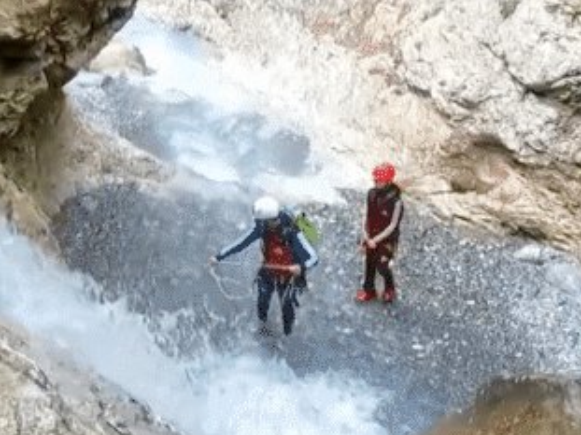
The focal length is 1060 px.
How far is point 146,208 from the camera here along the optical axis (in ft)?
35.3

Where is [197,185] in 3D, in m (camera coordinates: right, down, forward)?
(-0.99, -0.34, 11.49)

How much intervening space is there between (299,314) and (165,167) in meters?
3.21

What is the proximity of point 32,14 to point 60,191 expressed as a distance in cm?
209

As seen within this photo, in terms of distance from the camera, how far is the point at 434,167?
38.3 ft

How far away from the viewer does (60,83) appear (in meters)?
10.5

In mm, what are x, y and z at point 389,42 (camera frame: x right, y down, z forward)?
(1218, -2130, 12867)

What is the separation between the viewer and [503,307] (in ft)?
32.3

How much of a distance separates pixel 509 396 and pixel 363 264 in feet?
8.52

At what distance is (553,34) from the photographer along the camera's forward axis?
1052 centimetres

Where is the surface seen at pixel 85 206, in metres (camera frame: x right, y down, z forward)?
(-2.00, -0.11, 10.57)

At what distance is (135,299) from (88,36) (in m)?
2.62

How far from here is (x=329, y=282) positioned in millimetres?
9964

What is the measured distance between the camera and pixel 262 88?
13.9 metres

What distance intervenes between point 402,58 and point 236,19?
3.26 m

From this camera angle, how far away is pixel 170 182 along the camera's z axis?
11.4 meters

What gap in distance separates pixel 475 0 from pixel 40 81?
16.1ft

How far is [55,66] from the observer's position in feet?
32.8
